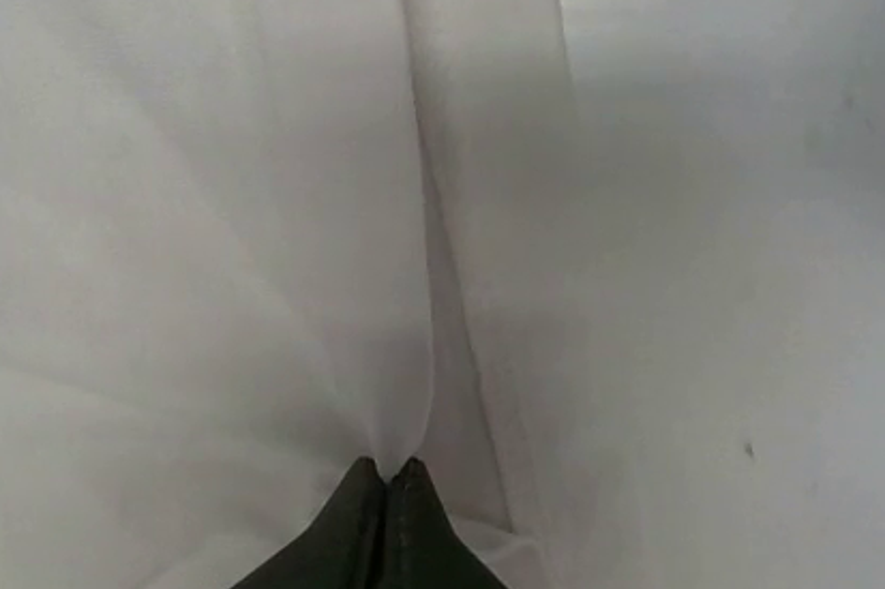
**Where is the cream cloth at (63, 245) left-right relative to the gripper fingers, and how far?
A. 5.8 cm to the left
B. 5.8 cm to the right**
A.

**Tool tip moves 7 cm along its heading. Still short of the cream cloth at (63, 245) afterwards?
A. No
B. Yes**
A.

